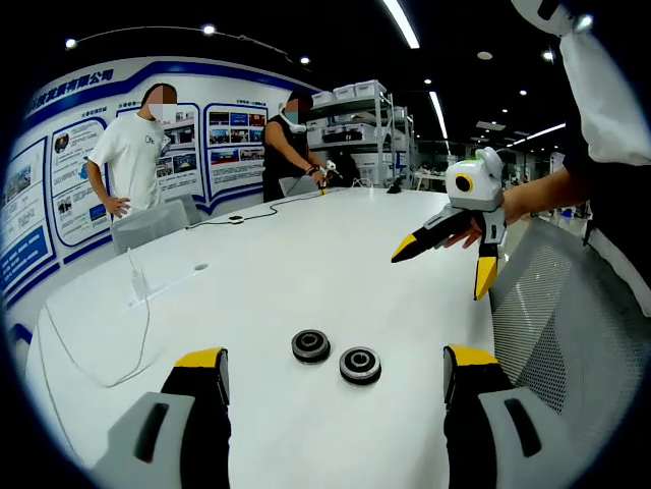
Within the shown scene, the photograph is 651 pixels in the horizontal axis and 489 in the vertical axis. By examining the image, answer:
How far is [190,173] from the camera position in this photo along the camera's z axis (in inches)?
67.09

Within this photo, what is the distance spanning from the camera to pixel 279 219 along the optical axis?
0.835 m

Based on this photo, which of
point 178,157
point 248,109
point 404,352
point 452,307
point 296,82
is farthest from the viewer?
point 296,82

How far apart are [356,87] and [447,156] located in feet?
13.875

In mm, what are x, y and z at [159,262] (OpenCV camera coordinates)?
(-531, 38, 500)

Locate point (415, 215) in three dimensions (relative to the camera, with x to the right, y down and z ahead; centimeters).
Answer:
(32.1, -13.4, 79.1)

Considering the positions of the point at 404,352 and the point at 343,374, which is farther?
the point at 404,352

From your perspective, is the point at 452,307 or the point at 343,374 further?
the point at 452,307

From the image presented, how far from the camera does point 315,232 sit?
0.648 metres

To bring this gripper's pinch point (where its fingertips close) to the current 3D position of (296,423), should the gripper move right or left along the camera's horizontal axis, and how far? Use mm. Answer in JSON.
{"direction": "left", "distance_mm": 37}

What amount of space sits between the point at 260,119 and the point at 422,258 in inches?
103.74

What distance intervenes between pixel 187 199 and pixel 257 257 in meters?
1.666

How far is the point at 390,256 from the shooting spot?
46.5cm

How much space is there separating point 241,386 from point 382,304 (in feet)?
0.741

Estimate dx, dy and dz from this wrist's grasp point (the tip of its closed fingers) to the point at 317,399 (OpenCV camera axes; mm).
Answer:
(-18, 86, 56)

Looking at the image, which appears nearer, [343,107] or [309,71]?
[343,107]

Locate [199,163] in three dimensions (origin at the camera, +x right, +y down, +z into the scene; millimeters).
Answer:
(-1355, -876, 1761)

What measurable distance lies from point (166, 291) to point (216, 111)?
223.9 cm

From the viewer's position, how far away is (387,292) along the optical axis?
33.8 centimetres

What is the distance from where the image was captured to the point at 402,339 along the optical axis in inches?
9.46

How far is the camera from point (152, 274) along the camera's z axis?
1.393 feet

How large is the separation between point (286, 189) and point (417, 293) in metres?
1.376

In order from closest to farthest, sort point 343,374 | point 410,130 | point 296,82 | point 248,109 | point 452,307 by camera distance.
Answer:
point 343,374 < point 452,307 < point 248,109 < point 296,82 < point 410,130

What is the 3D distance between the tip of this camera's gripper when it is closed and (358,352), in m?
0.102

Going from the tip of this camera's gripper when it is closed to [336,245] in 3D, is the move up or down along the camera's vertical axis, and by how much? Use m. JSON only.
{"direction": "up", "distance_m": 0.071}

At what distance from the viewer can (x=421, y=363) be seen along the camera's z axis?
20.2cm

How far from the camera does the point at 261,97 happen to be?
210.4 cm
